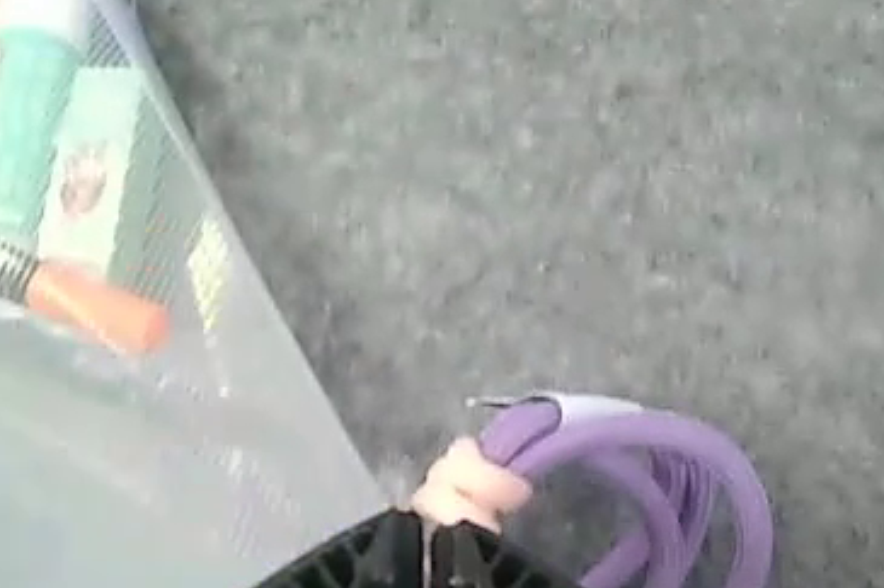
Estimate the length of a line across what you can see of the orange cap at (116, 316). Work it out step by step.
Physical span ~ 3.1 cm
Endpoints: (30, 279), (165, 337)
Span in pixels = sqrt((165 - 30)**2 + (337 - 279)**2) = 147 px
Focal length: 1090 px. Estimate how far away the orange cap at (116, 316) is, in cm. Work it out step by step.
Depth = focal length * physical span / span in pixels = 1090 * 3.1 / 147 = 23.0 cm
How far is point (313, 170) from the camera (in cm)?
24.7
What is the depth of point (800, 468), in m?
0.220
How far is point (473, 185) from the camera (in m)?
0.247
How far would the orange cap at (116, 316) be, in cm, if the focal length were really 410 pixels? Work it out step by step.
Depth = focal length * physical span / span in pixels = 410 * 3.1 / 147 = 8.6 cm
